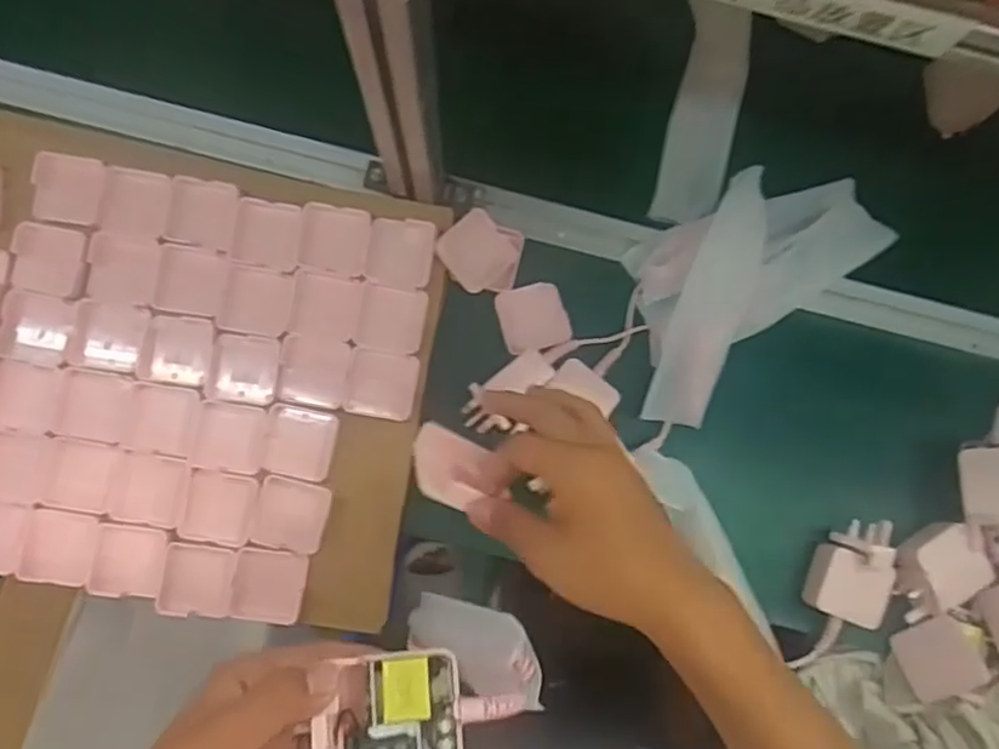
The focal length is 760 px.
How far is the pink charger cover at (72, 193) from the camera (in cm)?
68.4
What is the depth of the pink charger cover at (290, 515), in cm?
66.1
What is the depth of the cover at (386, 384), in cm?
68.0
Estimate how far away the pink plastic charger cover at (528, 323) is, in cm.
70.7
